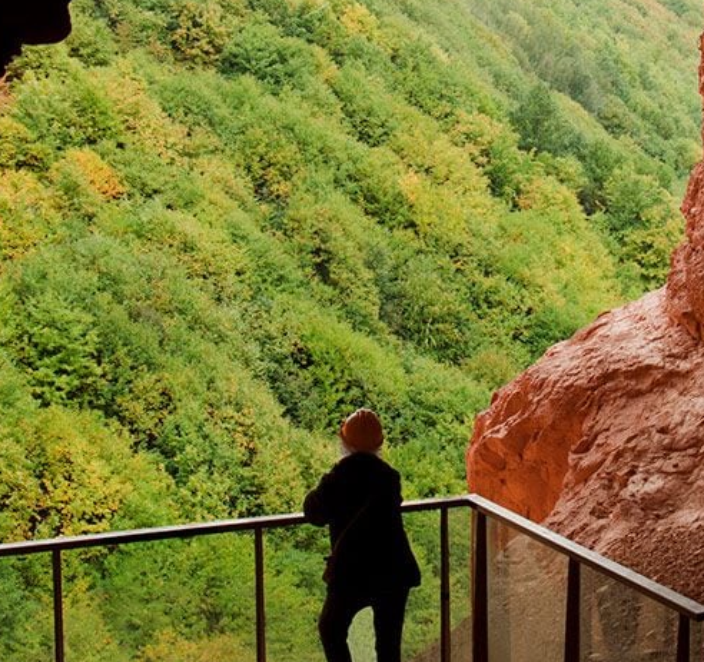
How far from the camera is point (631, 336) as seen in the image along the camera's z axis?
1346 centimetres

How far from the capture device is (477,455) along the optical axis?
14.1 m

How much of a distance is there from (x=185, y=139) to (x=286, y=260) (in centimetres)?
315

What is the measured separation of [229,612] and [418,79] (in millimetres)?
22693

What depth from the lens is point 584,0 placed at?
124 feet

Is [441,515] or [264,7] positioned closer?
[441,515]

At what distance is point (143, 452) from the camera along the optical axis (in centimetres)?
1985

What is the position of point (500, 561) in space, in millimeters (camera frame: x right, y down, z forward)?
(848, 1319, 7873)

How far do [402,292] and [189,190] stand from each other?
13.8 feet

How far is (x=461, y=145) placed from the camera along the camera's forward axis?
92.9 feet

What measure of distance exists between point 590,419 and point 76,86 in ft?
47.8

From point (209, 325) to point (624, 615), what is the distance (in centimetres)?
1588

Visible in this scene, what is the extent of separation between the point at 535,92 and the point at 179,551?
952 inches

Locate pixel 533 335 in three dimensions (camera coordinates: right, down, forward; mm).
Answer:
(3295, 78, 25025)

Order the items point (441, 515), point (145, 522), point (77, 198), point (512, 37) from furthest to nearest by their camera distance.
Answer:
point (512, 37), point (77, 198), point (145, 522), point (441, 515)

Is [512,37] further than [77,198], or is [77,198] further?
[512,37]

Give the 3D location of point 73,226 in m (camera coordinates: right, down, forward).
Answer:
(-4.56, -1.71, 22.41)

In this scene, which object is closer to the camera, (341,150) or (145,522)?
(145,522)

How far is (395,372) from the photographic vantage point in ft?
75.7

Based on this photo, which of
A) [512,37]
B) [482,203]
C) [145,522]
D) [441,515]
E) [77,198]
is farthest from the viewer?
[512,37]

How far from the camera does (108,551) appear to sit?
7.45 metres

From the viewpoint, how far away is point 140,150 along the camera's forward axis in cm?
2428

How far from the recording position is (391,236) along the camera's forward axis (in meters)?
25.6
